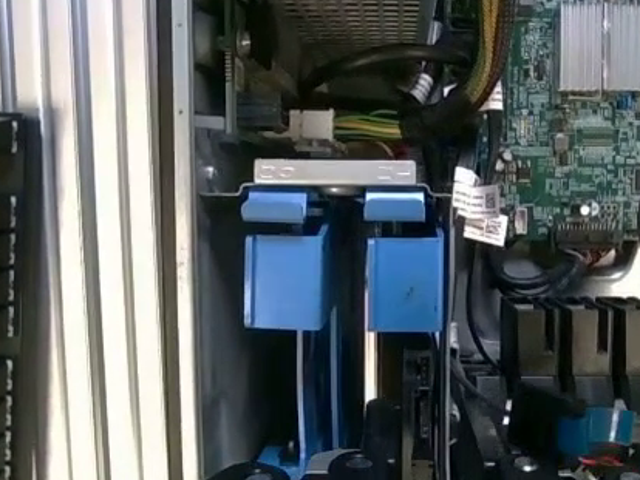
What's the as-the-crow-flies distance from the point at <433, 454> to the point at <396, 366>? Give it in millimeters. 29 mm
Need depth of the point at <433, 454> from the camera. Give it in millimeters. 178 mm
what is distance of the point at <396, 366> to the camera
Give it in millimeters. 177 mm
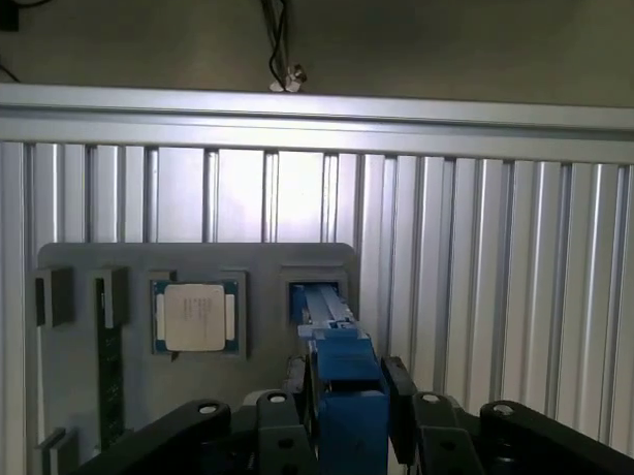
What's the as-the-crow-flies distance from the point at <493, 183> to the disk at <343, 369>? Give it in millimeters. 206 mm
Need depth of the point at <246, 230> from the camera. Give it in millimeters. 269 mm
what is distance of the point at <121, 320> to the camera
Give it in millimeters. 251 mm
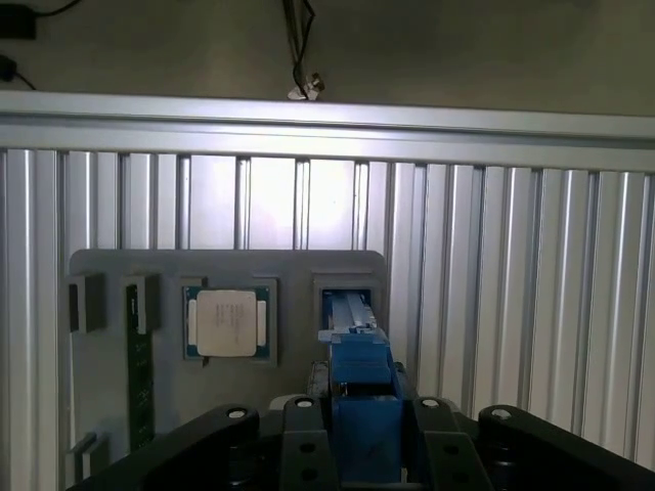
What's the as-the-crow-flies distance from the square processor chip at <227, 321> to the disk at <357, 361>? Give it in millimeters. 145 mm
Need depth of the disk at <357, 361> from the camera. Give it in millimeters. 126 mm
what is distance of the square processor chip at <227, 321> to the camera
Give it in millimeters. 251 mm
